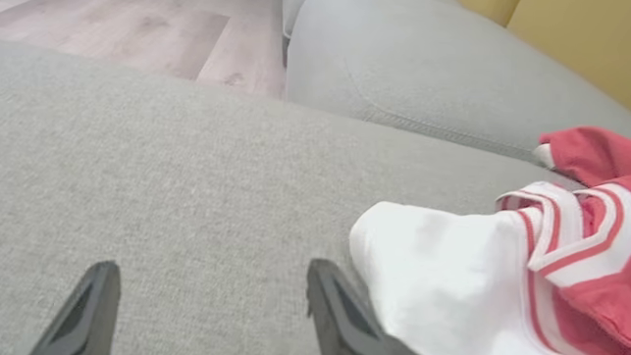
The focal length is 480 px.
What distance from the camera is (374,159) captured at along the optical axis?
35.6cm

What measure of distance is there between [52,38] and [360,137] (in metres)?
1.423

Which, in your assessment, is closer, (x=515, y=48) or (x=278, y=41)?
(x=515, y=48)

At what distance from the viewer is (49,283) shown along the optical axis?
16.9cm

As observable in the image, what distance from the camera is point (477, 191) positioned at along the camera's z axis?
0.355m

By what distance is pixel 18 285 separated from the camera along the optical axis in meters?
0.164

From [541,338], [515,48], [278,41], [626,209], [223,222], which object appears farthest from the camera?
[278,41]

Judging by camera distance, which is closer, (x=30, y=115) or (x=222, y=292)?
(x=222, y=292)

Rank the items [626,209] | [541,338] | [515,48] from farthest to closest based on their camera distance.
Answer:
[515,48], [626,209], [541,338]

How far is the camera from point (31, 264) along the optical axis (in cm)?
17.4

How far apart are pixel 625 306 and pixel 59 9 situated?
1.986m

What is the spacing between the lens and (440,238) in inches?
8.78

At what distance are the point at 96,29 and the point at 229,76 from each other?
1.735 feet

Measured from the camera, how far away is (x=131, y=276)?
186 mm

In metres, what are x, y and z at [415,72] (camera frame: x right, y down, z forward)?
(0.135, -0.145, 0.738)

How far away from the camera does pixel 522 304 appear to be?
0.703 ft

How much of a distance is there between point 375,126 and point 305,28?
90.7cm

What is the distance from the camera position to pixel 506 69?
0.854 m

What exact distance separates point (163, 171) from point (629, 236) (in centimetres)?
22.9

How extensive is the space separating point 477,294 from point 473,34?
39.39 inches

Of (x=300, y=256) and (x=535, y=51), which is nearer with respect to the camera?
(x=300, y=256)

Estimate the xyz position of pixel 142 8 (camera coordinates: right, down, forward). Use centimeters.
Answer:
(-73.3, -72.9, 203.8)

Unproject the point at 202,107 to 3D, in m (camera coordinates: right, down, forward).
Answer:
(-0.084, -0.053, 0.361)
